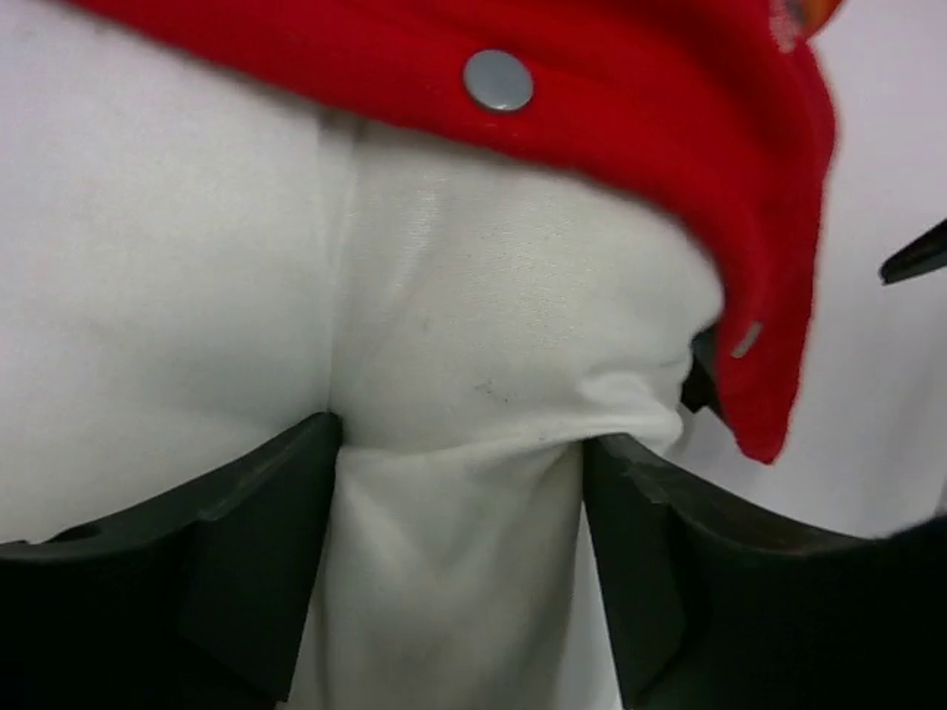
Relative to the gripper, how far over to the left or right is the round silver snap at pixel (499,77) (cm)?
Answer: right by 1.1 cm
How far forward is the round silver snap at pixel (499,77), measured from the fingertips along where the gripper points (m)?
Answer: about 0.049 m
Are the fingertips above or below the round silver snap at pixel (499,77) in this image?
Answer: below
